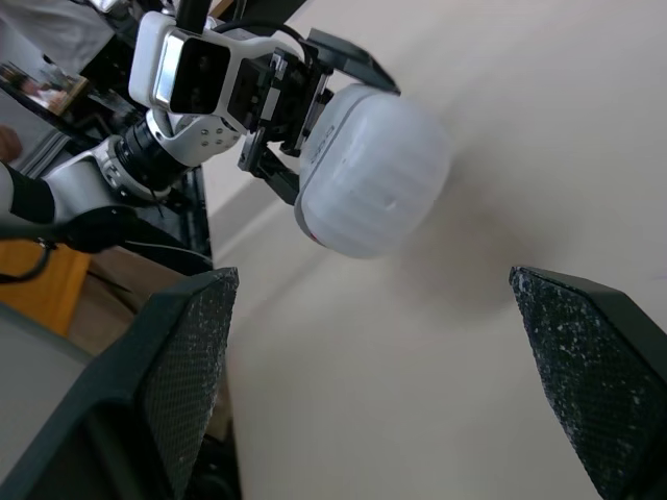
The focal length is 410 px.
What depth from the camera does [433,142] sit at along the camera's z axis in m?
0.15

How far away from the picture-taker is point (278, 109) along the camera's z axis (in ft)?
0.77

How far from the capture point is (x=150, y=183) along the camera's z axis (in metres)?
0.36

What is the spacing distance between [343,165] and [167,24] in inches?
5.06

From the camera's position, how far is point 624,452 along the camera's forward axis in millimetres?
63

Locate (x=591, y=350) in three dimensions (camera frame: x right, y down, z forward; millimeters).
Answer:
(45, 17, 70)

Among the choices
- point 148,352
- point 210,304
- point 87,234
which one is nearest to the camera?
point 148,352

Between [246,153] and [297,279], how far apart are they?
9.6 cm

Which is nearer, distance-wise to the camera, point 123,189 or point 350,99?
point 350,99

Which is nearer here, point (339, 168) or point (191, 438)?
point (191, 438)

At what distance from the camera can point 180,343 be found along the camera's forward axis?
0.07 m

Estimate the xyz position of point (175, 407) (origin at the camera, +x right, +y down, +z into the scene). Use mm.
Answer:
(-26, 25, 65)

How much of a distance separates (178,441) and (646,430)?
7.3 cm

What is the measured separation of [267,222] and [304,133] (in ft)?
0.45

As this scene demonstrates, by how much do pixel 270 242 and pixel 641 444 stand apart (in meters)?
0.32

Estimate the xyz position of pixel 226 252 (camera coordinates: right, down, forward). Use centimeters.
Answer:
(-10.7, 0.2, 39.6)

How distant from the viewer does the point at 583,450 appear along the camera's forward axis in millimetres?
74

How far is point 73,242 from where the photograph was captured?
0.36 m

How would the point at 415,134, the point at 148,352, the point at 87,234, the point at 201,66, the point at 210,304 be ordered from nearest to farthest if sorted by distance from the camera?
the point at 148,352 → the point at 210,304 → the point at 415,134 → the point at 201,66 → the point at 87,234

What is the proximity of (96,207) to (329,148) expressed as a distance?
291mm

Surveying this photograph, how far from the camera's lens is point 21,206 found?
1.075ft

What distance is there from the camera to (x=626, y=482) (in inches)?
2.48

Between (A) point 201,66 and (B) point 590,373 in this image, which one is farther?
(A) point 201,66
